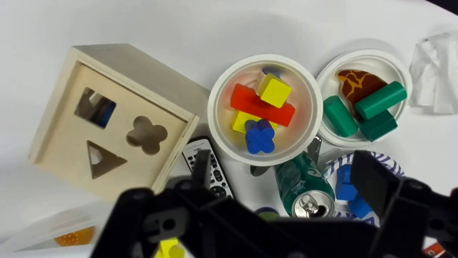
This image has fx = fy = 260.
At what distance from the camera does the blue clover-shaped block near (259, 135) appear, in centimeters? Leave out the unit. 33.9
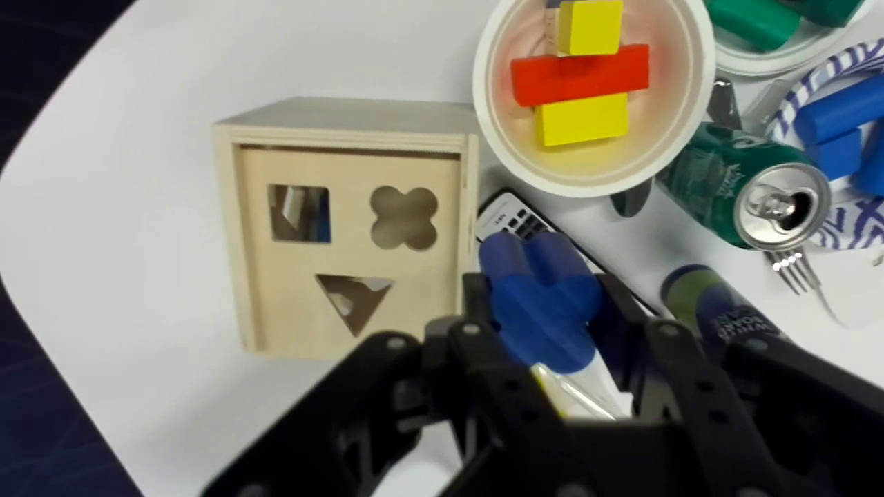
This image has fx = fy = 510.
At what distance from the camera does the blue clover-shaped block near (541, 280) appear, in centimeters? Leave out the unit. 16.0
